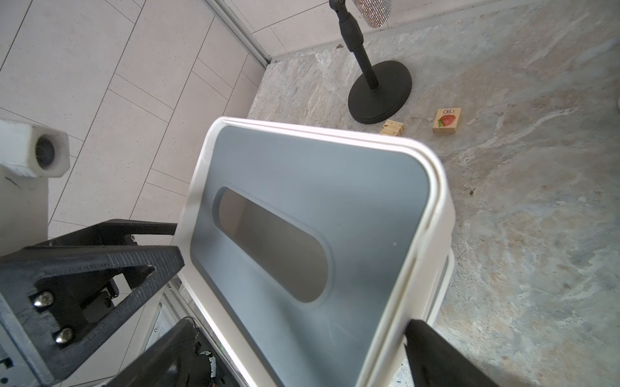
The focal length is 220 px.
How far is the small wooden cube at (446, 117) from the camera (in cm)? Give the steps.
True size ≈ 3.6 cm
Edges: (446, 133), (447, 108)
Size in the image = sqrt((447 - 446)^2 + (133 - 108)^2) = 25 px
Distance from the camera = focal length * true size / size in the image = 220 * 3.6 / 25 = 31.7 cm
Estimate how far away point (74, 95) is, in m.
0.462
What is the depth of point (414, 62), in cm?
39.3
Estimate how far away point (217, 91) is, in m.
0.652
